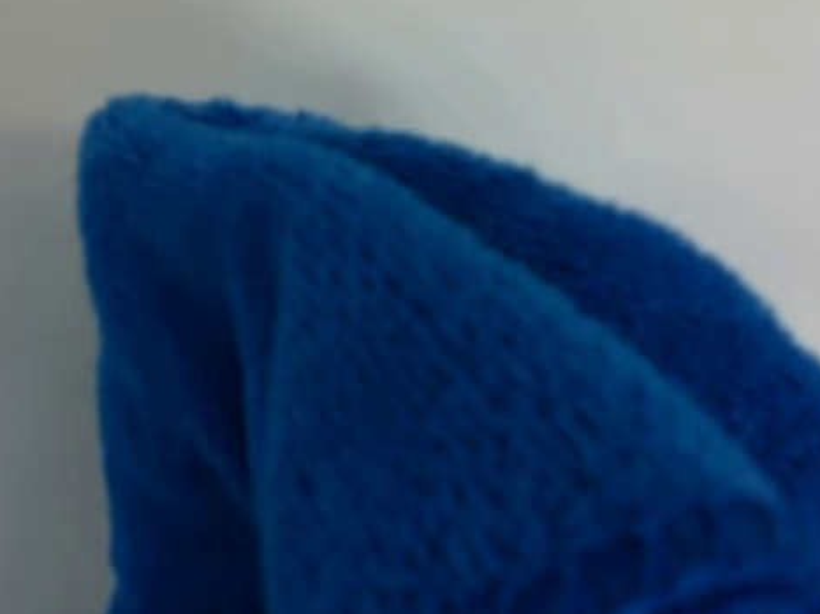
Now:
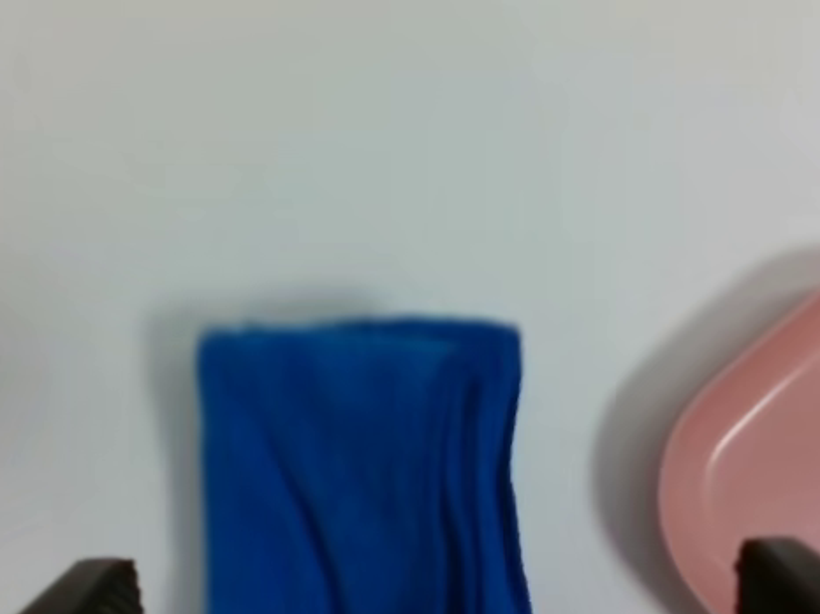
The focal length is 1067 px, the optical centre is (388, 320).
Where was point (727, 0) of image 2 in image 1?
out of view
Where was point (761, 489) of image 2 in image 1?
out of view
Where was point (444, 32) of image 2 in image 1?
out of view
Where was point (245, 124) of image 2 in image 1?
out of view
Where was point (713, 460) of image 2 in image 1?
out of view
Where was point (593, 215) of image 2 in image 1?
out of view
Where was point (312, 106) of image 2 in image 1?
out of view
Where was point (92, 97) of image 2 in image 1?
out of view
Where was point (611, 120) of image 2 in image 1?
out of view
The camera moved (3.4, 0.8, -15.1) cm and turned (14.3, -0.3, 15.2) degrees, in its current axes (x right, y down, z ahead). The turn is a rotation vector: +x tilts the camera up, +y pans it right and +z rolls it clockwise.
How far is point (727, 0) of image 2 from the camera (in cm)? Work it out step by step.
Match in image 1: out of view, so can't triangulate
Depth by eye: about 35.0 cm
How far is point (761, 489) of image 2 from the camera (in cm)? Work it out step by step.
Match in image 1: out of view, so can't triangulate
Depth by eye: about 33.1 cm
